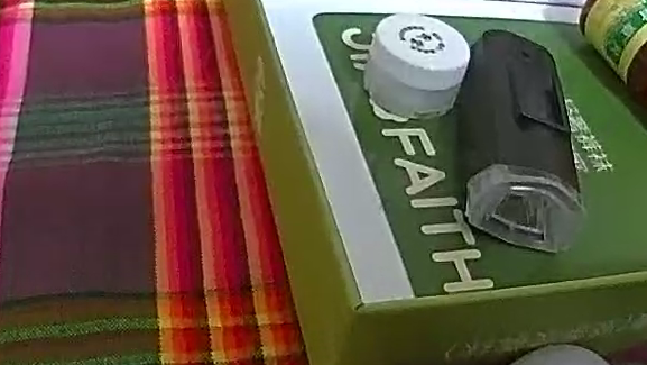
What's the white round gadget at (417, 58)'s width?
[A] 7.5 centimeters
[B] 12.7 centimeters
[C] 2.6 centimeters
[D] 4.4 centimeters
C
